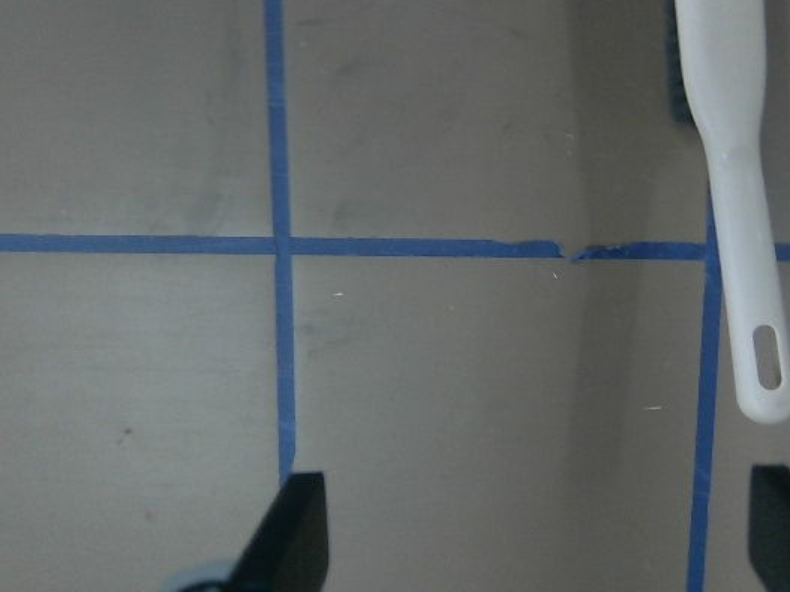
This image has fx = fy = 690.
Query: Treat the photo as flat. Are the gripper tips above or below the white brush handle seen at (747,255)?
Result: The gripper tips appear below the white brush handle seen at (747,255) in the photo.
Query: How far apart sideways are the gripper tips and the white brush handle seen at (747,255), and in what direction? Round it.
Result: Should be 11cm to the right.
